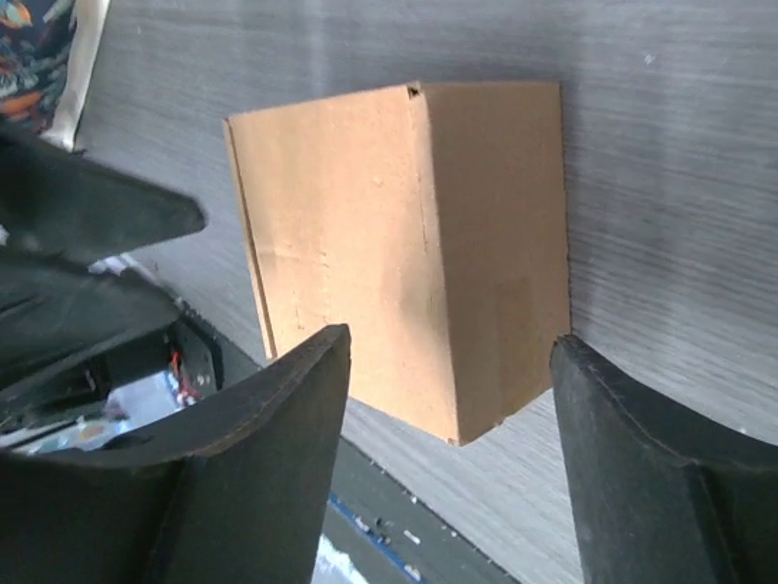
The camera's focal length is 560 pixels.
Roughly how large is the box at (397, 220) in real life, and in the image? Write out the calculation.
Real size ≈ 10.1 cm
Opposite edges: (391, 87), (407, 422)
Size in pixels = sqrt((407 - 391)^2 + (422 - 87)^2) = 335 px
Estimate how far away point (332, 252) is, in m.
0.182
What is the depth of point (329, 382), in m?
0.125
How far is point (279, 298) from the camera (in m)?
0.216
